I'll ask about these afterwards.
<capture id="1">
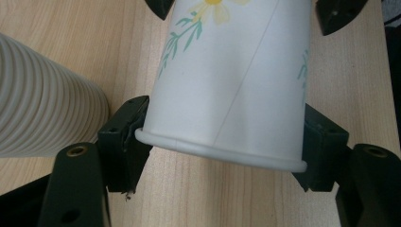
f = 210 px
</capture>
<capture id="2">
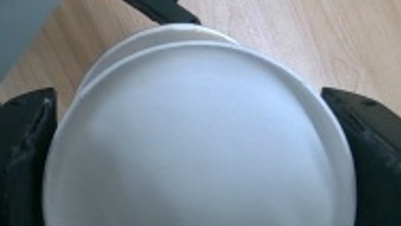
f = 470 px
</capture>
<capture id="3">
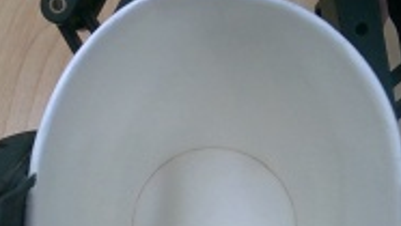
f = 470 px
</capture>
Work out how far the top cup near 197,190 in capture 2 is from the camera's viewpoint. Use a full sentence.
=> The distance from the camera to the top cup near 197,190 in capture 2 is 8.1cm.
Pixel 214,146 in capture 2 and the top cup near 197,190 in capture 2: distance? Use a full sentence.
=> The vector from pixel 214,146 in capture 2 to the top cup near 197,190 in capture 2 has a length of 0.8cm.
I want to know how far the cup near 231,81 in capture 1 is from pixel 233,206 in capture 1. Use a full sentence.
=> The distance of the cup near 231,81 in capture 1 from pixel 233,206 in capture 1 is about 13.3cm.
